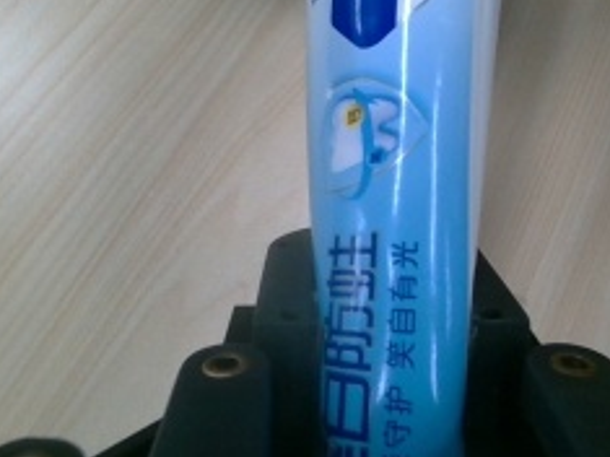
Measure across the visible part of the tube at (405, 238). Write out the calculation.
Actual size: about 2.3 cm
Endpoints: (311, 234), (477, 242)
Apparent size = sqrt((477 - 311)^2 + (242 - 234)^2) = 166 px
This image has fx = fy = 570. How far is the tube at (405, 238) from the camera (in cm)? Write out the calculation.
Depth = focal length * actual size / apparent size = 570 * 2.3 / 166 = 7.9 cm
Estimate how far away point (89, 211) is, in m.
0.217
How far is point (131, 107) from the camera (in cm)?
23.4
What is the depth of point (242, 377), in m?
0.071
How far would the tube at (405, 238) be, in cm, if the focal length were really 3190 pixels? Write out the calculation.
Depth = focal length * actual size / apparent size = 3190 * 2.3 / 166 = 44.2 cm
